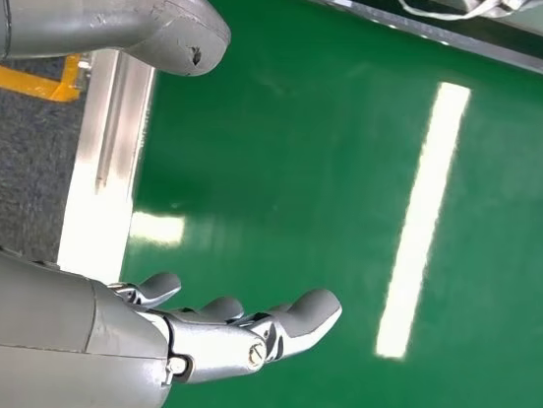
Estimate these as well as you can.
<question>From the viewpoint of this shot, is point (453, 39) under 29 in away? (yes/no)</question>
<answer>Yes</answer>
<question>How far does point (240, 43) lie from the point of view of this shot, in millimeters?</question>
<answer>273 mm</answer>
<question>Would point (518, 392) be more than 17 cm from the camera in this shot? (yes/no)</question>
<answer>Yes</answer>
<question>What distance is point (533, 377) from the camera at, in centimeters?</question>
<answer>35.3 cm</answer>
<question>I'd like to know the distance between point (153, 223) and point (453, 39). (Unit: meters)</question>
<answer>0.230 m</answer>
